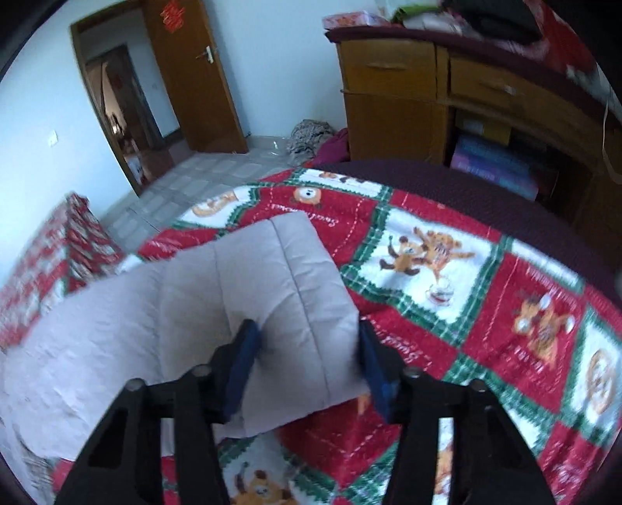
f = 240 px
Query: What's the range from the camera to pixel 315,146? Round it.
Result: ~123 cm
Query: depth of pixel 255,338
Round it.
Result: ~10 cm
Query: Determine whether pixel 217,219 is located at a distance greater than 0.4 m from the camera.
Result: no
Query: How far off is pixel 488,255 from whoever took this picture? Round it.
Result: ~12 cm
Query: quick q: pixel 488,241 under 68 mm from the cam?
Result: no
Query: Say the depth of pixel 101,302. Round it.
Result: ~12 cm
